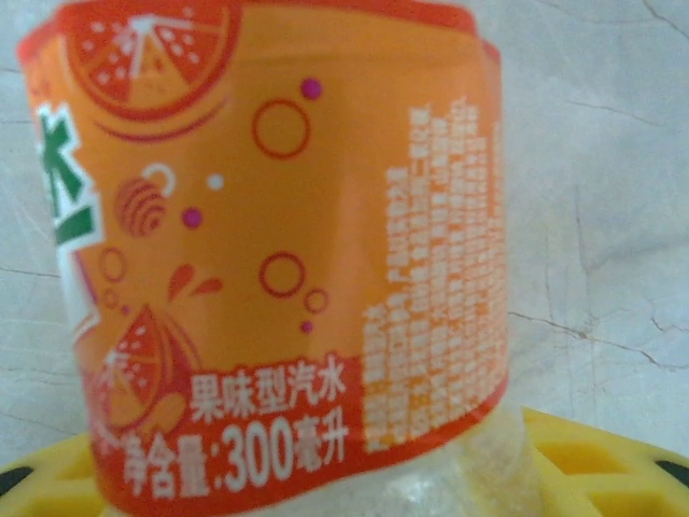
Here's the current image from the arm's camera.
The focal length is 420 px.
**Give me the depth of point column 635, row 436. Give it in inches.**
approx. 4.5 in

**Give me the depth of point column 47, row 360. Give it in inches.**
approx. 3.5 in

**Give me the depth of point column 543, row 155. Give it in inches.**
approx. 3.6 in

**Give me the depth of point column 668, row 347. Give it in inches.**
approx. 4.3 in

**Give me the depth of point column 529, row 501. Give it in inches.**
approx. 2.2 in

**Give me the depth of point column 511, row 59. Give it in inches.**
approx. 3.3 in

